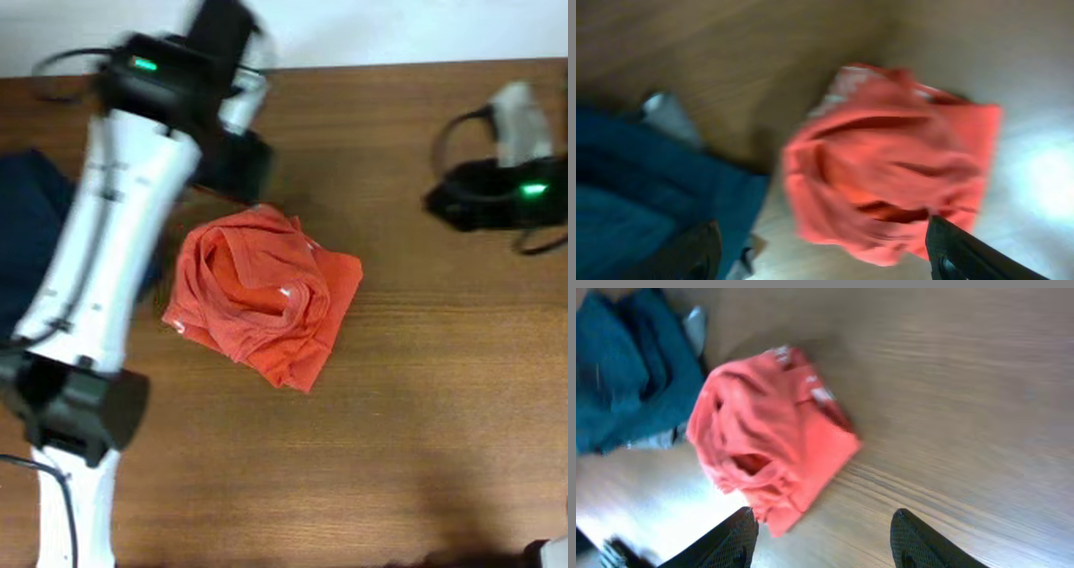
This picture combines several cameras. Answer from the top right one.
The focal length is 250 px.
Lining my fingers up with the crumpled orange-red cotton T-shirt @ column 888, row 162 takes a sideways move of 0.06 m to the right.
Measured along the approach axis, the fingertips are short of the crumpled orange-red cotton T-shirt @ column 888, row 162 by 0.13 m.
